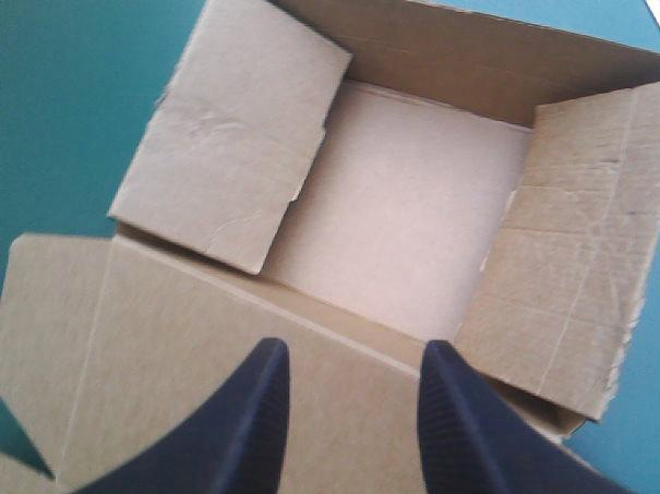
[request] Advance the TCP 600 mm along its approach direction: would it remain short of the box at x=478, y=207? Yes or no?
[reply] No.
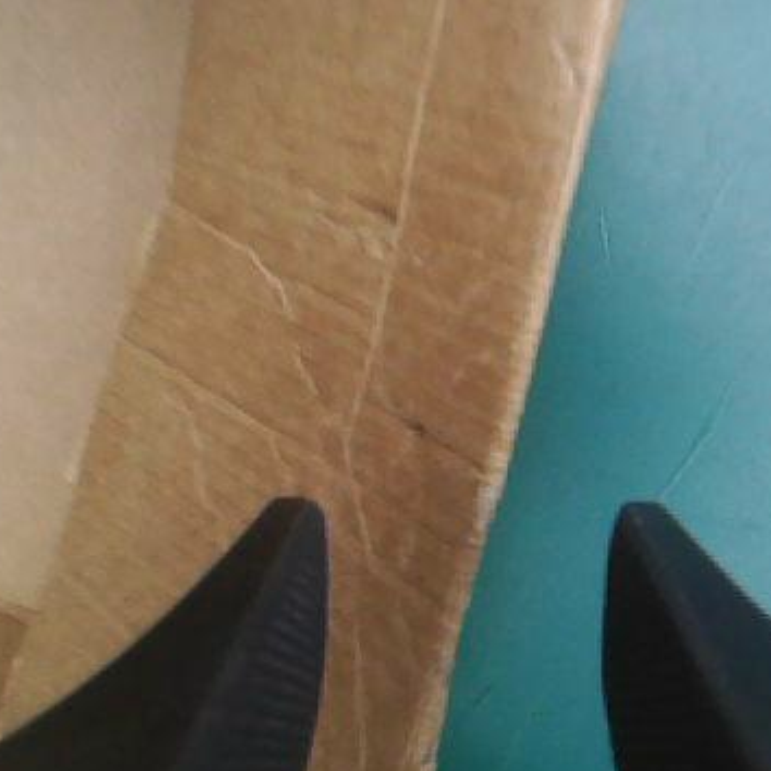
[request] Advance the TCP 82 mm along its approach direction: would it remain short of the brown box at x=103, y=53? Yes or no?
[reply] Yes.
